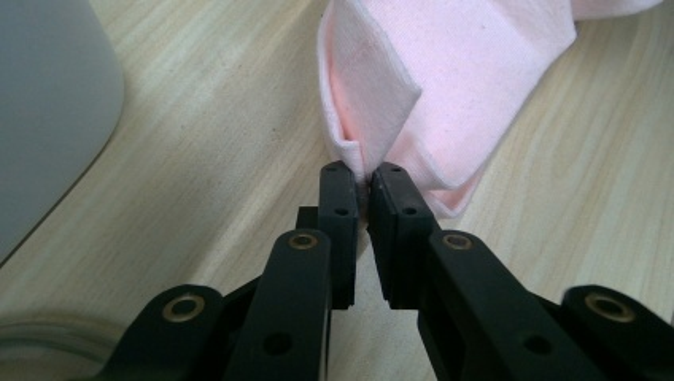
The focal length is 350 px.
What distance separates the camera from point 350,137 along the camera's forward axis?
97 millimetres

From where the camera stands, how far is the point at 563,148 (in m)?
0.139

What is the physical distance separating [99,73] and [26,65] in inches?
0.91

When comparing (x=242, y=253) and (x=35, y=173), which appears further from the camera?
(x=242, y=253)

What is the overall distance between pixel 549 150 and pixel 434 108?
0.059m

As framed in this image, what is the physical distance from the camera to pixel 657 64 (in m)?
0.161

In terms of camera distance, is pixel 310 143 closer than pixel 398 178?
No

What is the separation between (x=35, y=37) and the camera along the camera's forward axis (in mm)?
66

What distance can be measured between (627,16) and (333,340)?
0.199 m

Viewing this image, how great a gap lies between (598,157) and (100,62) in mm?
179

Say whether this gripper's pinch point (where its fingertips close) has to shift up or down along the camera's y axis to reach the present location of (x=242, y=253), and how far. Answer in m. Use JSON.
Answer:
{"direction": "down", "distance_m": 0.017}

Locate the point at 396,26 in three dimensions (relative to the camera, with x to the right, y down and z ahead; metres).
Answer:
(0.020, -0.055, 0.115)

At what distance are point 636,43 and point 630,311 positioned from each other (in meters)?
0.168

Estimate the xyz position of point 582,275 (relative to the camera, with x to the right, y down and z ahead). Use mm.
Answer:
(91, 32, 127)

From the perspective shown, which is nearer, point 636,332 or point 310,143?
point 636,332

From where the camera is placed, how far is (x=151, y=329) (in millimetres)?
51

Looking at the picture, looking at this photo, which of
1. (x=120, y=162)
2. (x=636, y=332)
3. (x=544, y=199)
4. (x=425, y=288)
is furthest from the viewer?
(x=544, y=199)

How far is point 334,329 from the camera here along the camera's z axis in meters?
0.107

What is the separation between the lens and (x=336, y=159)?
0.104m

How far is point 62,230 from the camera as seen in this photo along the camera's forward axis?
0.099m

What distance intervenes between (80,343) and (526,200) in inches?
5.95

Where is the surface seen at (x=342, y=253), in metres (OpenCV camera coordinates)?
(0.001, 0.014, 0.076)

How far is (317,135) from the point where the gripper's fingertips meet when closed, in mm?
28

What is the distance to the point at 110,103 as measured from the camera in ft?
0.324

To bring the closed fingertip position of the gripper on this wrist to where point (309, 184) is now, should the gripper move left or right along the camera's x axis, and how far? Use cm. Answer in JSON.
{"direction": "left", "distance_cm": 1.9}

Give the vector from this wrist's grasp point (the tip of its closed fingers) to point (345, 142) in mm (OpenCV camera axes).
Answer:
(-7, -15, -16)

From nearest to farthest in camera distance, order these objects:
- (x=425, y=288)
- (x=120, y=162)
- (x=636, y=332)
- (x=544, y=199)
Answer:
(x=636, y=332), (x=425, y=288), (x=120, y=162), (x=544, y=199)
